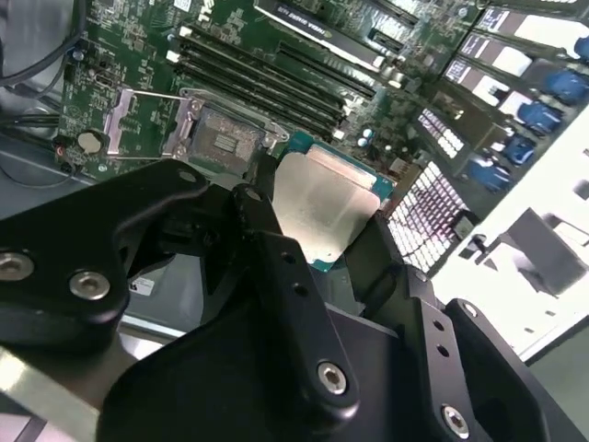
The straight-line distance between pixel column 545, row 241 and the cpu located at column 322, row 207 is 270 millimetres.
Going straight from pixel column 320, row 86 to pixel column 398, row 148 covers 94 millimetres.
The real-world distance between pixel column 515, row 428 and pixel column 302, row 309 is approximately 60 millimetres.
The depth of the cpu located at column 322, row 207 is 142 millimetres.
